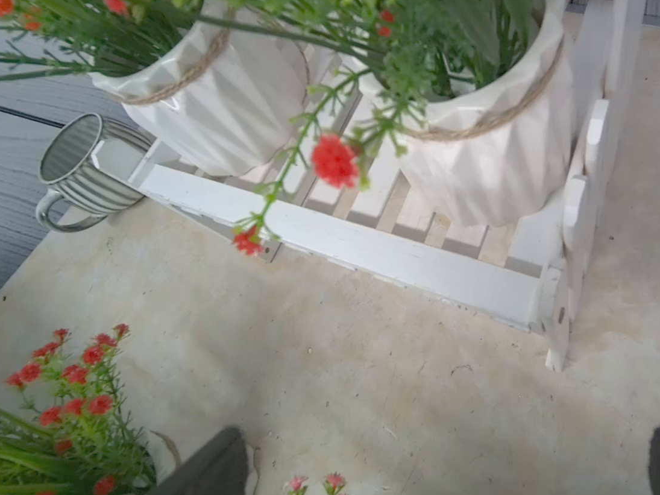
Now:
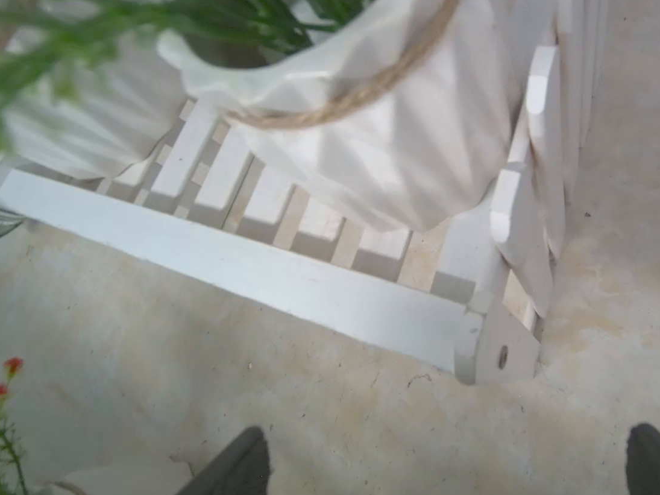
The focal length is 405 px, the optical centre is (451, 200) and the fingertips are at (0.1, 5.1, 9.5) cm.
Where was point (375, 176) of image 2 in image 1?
[484, 177]
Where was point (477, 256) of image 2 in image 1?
[542, 245]
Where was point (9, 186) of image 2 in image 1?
[154, 176]
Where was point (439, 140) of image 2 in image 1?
[529, 157]
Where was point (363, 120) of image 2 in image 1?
[489, 138]
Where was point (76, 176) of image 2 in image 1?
[210, 173]
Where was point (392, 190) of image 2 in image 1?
[492, 188]
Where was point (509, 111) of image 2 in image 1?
[570, 142]
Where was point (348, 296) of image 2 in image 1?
[442, 269]
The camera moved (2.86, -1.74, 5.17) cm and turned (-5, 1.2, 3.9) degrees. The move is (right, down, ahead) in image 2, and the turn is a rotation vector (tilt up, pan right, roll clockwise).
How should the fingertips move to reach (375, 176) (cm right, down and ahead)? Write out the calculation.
Match in image 1: (484, 177)
Lens distortion: small
Without the rotation = (484, 177) rotated by (5, -1.2, -3.9) degrees = (473, 139)
Disparity in x = 473 − 375 = 98 px
Pixels from centre = 473 − 451 = 22 px
Depth = (focal length × move right − pixels from centre × move ahead) ÷ disparity = (405 × 2.86 − 22 × 5.17) ÷ 98 = (1158.3 − 113.74) ÷ 98 = 1044.56 ÷ 98 = 10.7 cm
Right of the camera = (x − centre x) × depth ÷ focal length = (375 − 451) × 10.7 ÷ 405 = -2.0 cm
Down from the camera = (y − centre y) × depth ÷ focal length = (176 − 200) × 10.7 ÷ 405 = -0.6 cm
From the fingertips = (right, down, depth) − fingertips = (-2.0, -0.6, 10.7) − (0.1, 5.1, 9.5) = (-2.1, -5.7, 1.2) cm
Between the fingers? no
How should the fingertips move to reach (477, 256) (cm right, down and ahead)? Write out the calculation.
Match in image 1: (542, 245)
Lens distortion: small
Without the rotation = (542, 245) rotated by (5, -1.2, -3.9) degrees = (534, 203)
Disparity in x = 534 − 477 = 57 px
Pixels from centre = 534 − 451 = 83 px
Depth = (focal length × move right − pixels from centre × move ahead) ÷ disparity = (405 × 2.86 − 83 × 5.17) ÷ 57 = (1158.3 − 429.11) ÷ 57 = 729.19 ÷ 57 = 12.8 cm
Right of the camera ≈ 0.8 cm
Down from the camera ≈ 1.6 cm
From the fingertips = (right, down, depth) − fingertips = (0.8, 1.6, 12.8) − (0.1, 5.1, 9.5) = (0.7, -3.5, 3.3) cm
Between the fingers? no
